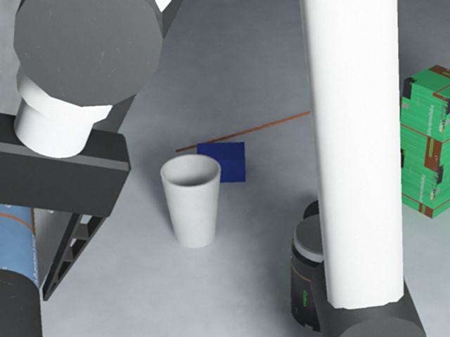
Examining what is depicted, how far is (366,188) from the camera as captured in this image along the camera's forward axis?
638mm

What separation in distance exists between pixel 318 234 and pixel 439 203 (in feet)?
0.987

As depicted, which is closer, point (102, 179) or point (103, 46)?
point (103, 46)

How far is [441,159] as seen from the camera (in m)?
1.124

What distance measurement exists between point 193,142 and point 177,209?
301 millimetres

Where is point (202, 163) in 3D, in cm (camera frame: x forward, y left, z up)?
(114.1, 3.3, 0.8)

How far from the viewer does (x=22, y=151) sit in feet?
1.911

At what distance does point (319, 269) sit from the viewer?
785mm

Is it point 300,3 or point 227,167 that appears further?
point 227,167

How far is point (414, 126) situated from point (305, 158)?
0.242 metres

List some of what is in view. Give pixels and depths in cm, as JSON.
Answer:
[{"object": "block", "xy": [226, 159], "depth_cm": 125.8}]

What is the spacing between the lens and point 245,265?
110.9 centimetres

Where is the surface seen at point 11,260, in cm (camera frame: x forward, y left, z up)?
(70.9, 18.9, -8.1)

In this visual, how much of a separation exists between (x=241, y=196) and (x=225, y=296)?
0.229 meters

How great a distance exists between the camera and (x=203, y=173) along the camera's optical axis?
45.16 inches

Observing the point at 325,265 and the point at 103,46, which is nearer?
the point at 103,46

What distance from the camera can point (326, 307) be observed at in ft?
2.440

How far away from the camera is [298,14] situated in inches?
72.41
